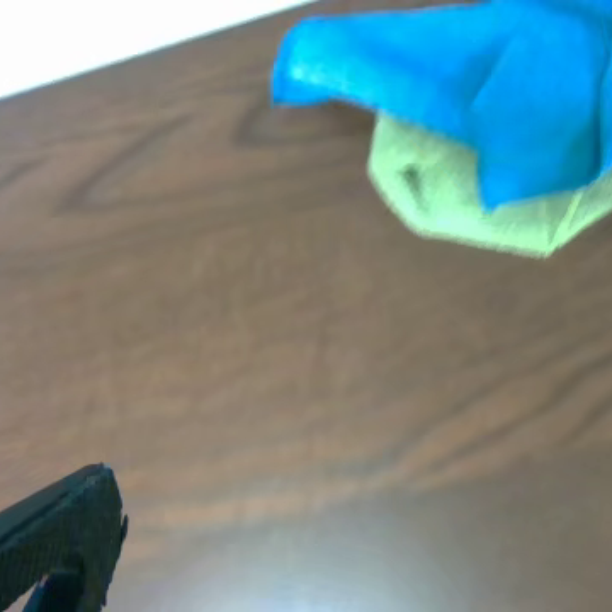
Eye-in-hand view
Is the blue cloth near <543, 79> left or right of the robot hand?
Right.
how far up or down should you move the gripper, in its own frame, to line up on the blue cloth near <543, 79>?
5.8 centimeters up.
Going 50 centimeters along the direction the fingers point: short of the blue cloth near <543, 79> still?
nope
